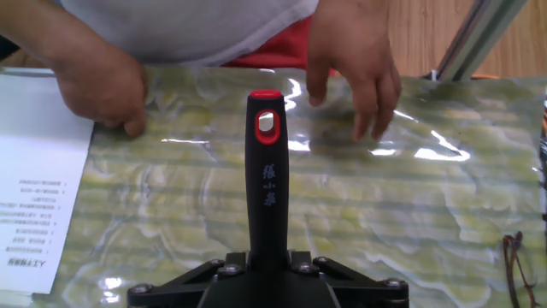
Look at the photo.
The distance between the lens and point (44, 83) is 58.3 centimeters.
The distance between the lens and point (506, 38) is 150.4 centimeters.
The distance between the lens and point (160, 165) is 52.2 centimeters.
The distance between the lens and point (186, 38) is 52.8 centimeters.
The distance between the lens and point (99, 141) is 54.3 centimeters.
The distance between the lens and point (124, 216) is 50.2 centimeters.
